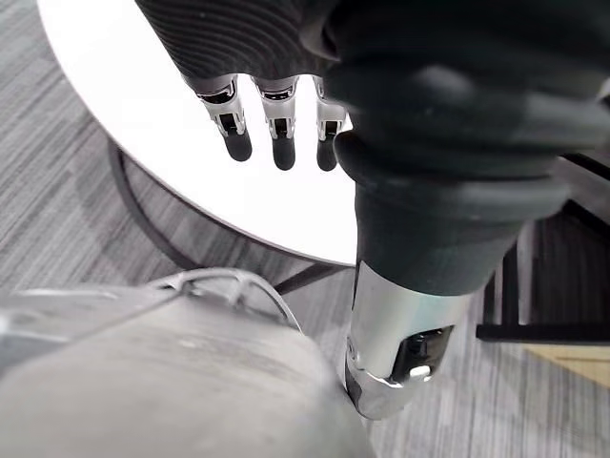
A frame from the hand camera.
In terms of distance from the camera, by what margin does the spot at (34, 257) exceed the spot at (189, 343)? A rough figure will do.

From the viewpoint, the spot at (34, 257) is farther than the spot at (189, 343) by approximately 35 centimetres.

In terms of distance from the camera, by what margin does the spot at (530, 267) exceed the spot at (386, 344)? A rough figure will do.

From the viewpoint, the spot at (530, 267) is farther than the spot at (386, 344) by approximately 87 centimetres.

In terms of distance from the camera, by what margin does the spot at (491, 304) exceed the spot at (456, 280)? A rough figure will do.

From the viewpoint, the spot at (491, 304) is farther than the spot at (456, 280) by approximately 76 centimetres.

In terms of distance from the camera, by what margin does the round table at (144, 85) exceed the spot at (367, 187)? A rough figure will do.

From the viewpoint, the round table at (144, 85) is farther than the spot at (367, 187) by approximately 22 centimetres.

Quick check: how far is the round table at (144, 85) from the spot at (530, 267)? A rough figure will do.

The round table at (144, 85) and the spot at (530, 267) are 114 centimetres apart.

